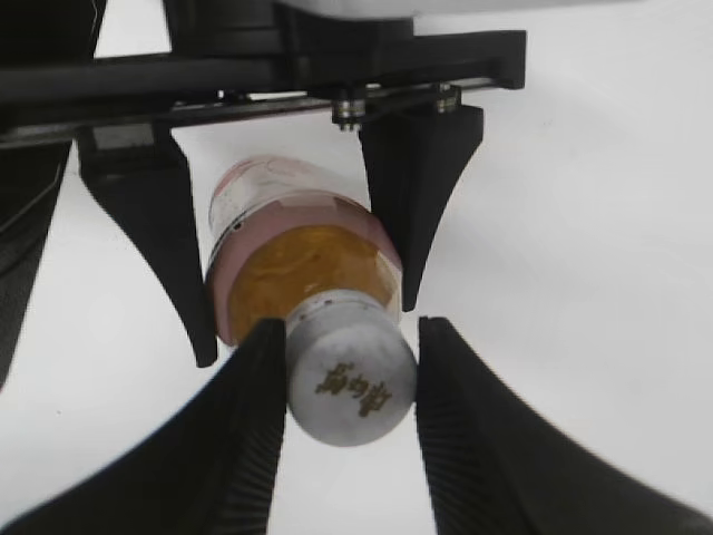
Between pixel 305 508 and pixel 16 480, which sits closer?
pixel 16 480

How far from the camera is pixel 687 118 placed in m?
0.376

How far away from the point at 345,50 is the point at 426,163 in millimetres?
54

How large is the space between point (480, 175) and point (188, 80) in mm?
257

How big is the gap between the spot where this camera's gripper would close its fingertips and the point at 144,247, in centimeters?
6.0

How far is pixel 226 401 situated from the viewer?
0.085 meters

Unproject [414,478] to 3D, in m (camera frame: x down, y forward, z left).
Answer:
(0.164, 0.390, -0.040)

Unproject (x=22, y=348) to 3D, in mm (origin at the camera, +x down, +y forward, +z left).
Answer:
(58, 316, 193)

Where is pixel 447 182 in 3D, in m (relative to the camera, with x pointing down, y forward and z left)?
(-0.020, 0.170, -0.027)

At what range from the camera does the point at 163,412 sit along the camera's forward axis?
341 millimetres

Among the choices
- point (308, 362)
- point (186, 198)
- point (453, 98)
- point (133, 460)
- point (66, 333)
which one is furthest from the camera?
point (66, 333)

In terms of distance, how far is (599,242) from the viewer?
38.3 centimetres

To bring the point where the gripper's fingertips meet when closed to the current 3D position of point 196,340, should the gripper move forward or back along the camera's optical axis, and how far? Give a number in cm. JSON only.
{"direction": "forward", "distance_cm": 3.6}

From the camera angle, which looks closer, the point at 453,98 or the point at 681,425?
the point at 453,98

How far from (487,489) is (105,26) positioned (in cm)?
30.2

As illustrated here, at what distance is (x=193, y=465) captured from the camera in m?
0.069

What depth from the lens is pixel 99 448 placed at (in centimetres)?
33.7

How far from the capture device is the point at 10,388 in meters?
0.319

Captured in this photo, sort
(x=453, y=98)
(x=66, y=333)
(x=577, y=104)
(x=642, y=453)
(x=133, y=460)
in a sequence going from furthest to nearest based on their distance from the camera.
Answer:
(x=642, y=453)
(x=577, y=104)
(x=66, y=333)
(x=453, y=98)
(x=133, y=460)

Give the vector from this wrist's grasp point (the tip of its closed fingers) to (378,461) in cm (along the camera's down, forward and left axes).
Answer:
(12.4, 26.0, -1.4)

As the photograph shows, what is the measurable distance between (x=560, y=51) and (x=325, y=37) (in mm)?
279

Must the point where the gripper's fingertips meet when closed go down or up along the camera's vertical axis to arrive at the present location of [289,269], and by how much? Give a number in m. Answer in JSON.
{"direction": "up", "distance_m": 0.020}

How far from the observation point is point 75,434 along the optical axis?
332 mm

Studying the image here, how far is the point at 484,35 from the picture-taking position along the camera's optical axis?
0.168 metres

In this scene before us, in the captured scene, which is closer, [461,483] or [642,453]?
[461,483]

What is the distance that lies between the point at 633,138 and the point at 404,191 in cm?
26.6

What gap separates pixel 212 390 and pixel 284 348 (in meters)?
0.024
